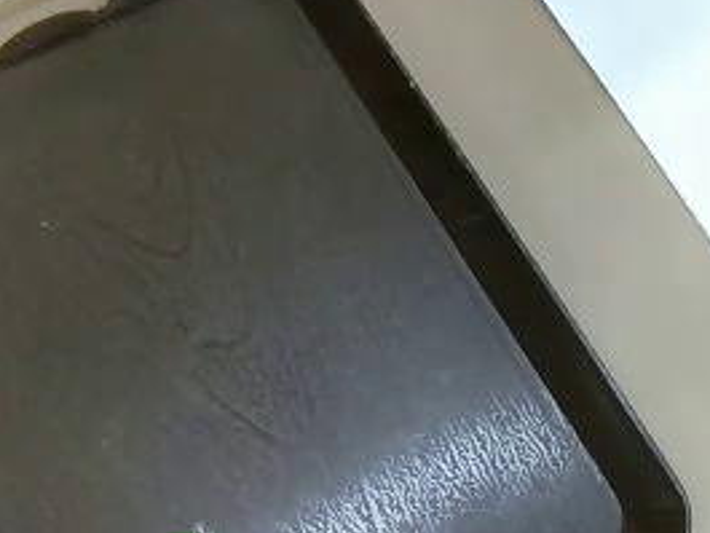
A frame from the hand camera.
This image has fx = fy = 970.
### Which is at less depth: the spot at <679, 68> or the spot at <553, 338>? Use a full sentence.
Weighing the spot at <679, 68> against the spot at <553, 338> for camera distance, the nearer is the spot at <553, 338>.

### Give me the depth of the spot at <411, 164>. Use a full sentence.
The camera sees the spot at <411, 164> at a depth of 46.1cm.

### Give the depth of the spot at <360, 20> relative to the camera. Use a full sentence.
The picture puts the spot at <360, 20> at a depth of 46.5cm.

